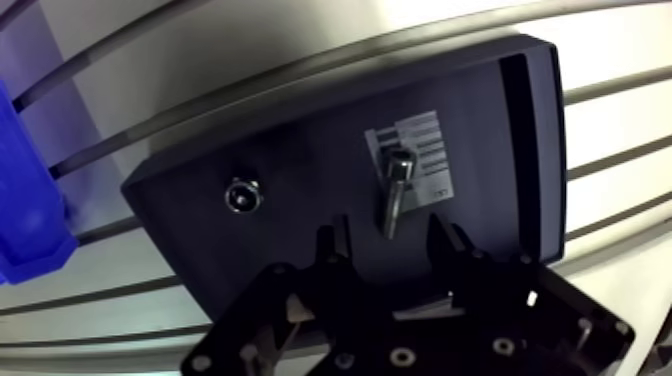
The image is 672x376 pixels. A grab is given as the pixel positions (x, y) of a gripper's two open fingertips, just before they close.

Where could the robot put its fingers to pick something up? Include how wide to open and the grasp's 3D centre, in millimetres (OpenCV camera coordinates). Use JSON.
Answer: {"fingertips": [[359, 192], [422, 198]], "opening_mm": 33, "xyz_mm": [36, 2, 192]}

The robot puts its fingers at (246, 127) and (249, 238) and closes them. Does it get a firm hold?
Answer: No

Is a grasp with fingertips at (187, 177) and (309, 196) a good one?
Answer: Yes

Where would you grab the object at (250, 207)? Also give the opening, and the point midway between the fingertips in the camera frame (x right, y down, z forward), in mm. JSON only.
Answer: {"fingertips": [[210, 173], [283, 202]], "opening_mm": 40, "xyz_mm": [-38, -2, 192]}

